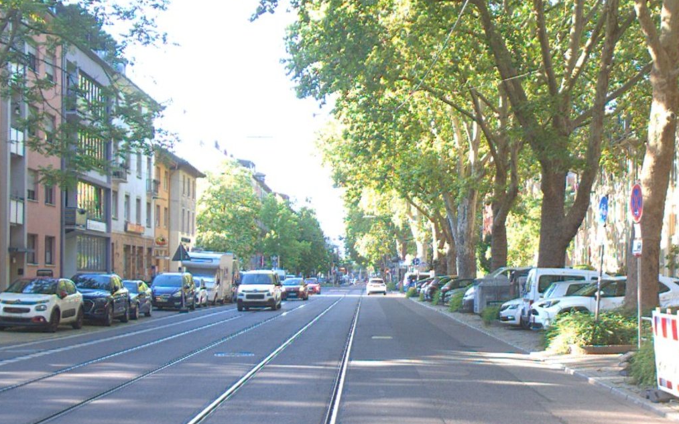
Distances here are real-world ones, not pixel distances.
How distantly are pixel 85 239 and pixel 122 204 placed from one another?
9.53 m

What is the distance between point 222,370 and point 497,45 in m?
21.4

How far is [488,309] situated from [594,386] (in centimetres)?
2026

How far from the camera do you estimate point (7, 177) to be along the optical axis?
47.1 meters

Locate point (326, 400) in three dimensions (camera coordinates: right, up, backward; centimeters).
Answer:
(-16, -225, -1352)

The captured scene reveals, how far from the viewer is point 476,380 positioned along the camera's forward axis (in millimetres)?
16154

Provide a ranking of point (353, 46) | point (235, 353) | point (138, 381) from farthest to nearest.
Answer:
point (353, 46) > point (235, 353) > point (138, 381)

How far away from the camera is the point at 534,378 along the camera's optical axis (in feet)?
55.4

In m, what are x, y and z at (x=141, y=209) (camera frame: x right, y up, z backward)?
(-13.86, 0.12, -76.83)

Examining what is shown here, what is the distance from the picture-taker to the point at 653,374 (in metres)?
14.4

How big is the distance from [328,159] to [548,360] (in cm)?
5811

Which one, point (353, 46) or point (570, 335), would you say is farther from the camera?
point (353, 46)

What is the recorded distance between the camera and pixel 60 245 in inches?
2206

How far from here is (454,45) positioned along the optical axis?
37.7 meters

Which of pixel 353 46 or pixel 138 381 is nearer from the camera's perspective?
pixel 138 381

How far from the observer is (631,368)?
16075mm

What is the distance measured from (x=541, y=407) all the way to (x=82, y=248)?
165ft

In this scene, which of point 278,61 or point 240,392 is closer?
point 240,392

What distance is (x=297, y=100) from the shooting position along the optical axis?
4732cm

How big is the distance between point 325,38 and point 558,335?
511 inches

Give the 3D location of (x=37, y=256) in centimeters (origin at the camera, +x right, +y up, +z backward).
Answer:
(-1434, -203, -5233)

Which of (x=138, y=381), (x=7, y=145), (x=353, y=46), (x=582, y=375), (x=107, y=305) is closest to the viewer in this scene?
(x=138, y=381)

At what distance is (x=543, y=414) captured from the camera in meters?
12.3
